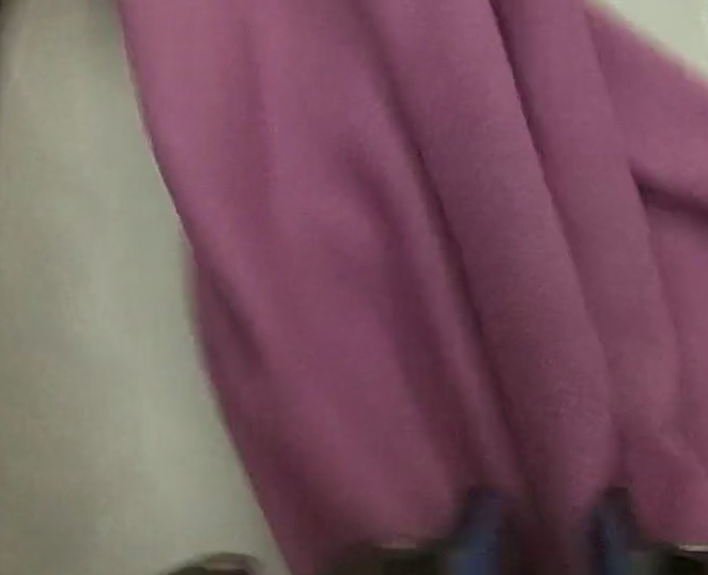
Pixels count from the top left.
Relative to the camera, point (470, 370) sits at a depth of 16.3 cm.
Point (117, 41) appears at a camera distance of 36.6 cm.
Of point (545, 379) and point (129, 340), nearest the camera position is point (545, 379).
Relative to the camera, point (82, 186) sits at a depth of 31.7 cm.
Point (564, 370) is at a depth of 15.3 cm.
